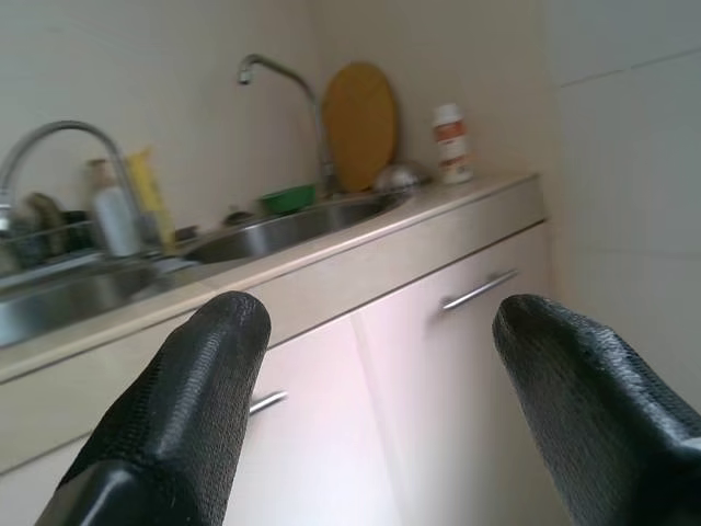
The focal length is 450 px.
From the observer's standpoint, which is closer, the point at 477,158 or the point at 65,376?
the point at 65,376

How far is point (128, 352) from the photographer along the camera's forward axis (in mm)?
411

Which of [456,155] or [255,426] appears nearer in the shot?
[255,426]

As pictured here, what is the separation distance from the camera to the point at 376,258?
21.92 inches

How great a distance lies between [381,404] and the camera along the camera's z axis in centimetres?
58.9

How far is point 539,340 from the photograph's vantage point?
81mm

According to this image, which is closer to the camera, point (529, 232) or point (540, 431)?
point (540, 431)

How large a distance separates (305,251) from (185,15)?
70.0 cm

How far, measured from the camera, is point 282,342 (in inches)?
19.86

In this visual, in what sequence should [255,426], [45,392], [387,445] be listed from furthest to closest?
[387,445] → [255,426] → [45,392]

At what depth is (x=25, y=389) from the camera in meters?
0.371

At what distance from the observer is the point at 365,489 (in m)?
0.591

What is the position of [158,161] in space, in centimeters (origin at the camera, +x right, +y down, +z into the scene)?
(-40.2, -21.5, 92.6)

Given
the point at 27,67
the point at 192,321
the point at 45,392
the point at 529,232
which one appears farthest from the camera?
the point at 27,67

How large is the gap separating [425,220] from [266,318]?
0.511 m

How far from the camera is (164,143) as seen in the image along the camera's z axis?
3.045 feet

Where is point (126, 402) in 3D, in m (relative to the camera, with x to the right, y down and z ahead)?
(-0.031, 0.019, 0.061)

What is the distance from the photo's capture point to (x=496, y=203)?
66.0cm

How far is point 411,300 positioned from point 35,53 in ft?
2.705

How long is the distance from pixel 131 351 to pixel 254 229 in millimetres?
541

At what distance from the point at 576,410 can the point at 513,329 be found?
26 millimetres

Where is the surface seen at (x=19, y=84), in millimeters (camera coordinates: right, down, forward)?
(-602, -327, 806)

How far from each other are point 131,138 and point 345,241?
612 mm
